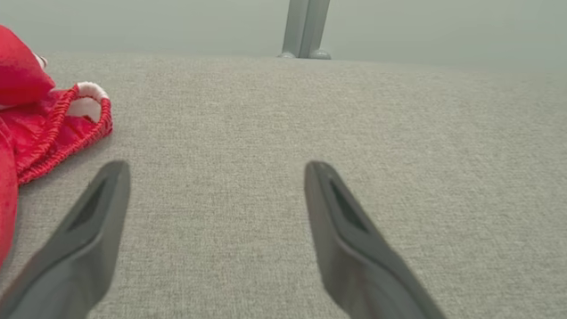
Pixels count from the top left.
Depth reading at the point at 447,281? In cm, please.

23.2 cm

From where this photo was taken, how far away is the point at 538,16? In cm, please.

83.5 cm

How far is the point at 191,240 from where the picture was taken? In cm, please.

22.1 cm

I need the actual distance from the point at 191,240 to the point at 266,42, not the on-screen one. In cm, please.

58.3 cm

Let me know the depth of the point at 273,28. In cm, please.

73.8 cm

